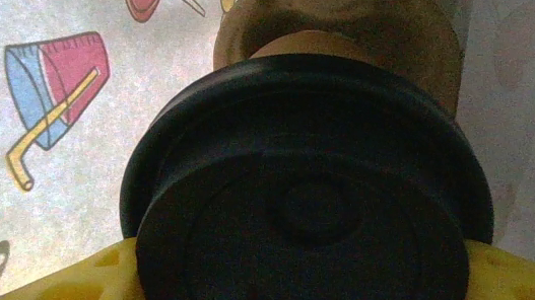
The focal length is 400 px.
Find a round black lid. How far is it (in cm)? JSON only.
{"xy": [304, 196], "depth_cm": 7.5}
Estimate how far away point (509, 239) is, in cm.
12.3
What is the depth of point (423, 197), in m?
0.072
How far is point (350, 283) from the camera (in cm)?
8.4
